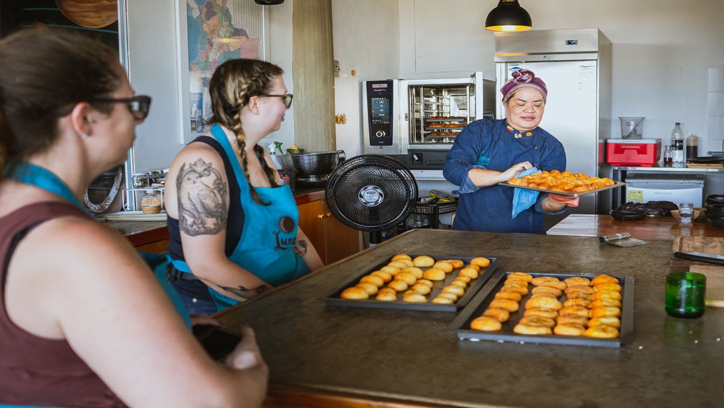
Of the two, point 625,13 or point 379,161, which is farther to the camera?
point 625,13

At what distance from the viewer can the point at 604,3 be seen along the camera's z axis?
7086mm

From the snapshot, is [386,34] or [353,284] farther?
[386,34]

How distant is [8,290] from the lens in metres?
0.91

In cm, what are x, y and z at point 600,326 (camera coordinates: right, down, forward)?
(57, 29, 152)

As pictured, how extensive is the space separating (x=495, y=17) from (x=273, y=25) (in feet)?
6.41

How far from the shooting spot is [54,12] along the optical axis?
320 centimetres

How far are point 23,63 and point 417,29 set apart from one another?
282 inches

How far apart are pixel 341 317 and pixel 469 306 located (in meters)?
0.35

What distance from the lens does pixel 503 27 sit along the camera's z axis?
18.6ft

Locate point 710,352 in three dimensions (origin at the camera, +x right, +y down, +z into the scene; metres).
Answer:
(0.77, 0.33, 1.40)

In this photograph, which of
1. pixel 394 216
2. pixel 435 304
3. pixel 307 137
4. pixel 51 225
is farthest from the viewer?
pixel 307 137

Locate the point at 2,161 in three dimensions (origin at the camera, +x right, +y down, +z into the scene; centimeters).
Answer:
(-56, -7, 99)

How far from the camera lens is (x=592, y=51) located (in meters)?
6.03

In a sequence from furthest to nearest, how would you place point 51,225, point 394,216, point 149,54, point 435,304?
point 149,54, point 394,216, point 435,304, point 51,225

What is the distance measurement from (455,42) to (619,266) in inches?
227

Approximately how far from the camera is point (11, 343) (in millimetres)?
942

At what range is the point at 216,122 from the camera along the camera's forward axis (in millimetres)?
2162

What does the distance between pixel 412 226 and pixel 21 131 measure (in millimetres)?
5189

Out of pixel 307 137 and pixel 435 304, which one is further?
pixel 307 137

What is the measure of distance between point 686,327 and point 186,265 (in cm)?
147

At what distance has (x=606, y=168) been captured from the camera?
6.55m

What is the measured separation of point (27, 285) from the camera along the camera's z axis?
90 cm
